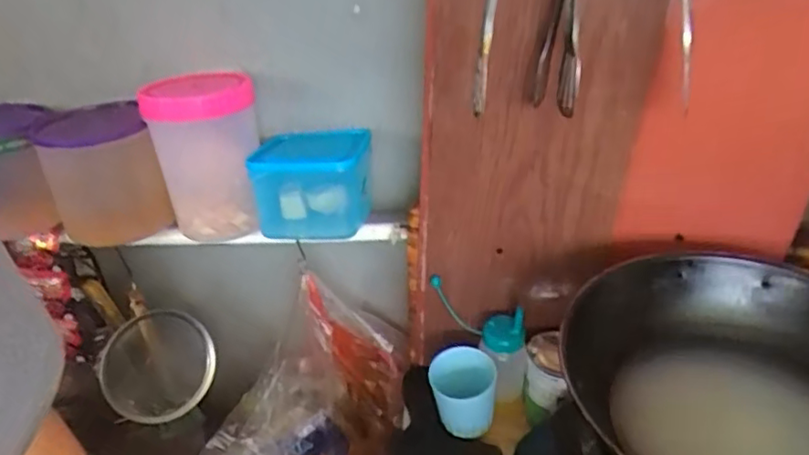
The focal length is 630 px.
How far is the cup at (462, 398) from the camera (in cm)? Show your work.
Edges: (462, 345), (462, 438)
True size ≈ 10.7 cm
Apparent size = 438 − 345 = 93 px
Distance from the camera = focal length × true size / apparent size = 630 × 10.7 / 93 = 72.5 cm
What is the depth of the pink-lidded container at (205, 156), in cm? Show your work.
Edges: (197, 72), (197, 241)
True size ≈ 19.9 cm
Apparent size = 241 − 72 = 169 px
Distance from the camera = focal length × true size / apparent size = 630 × 19.9 / 169 = 74.2 cm
